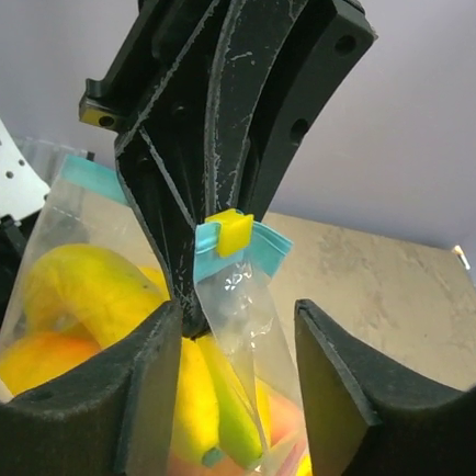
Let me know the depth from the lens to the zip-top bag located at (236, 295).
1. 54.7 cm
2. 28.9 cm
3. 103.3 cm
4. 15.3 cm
4.
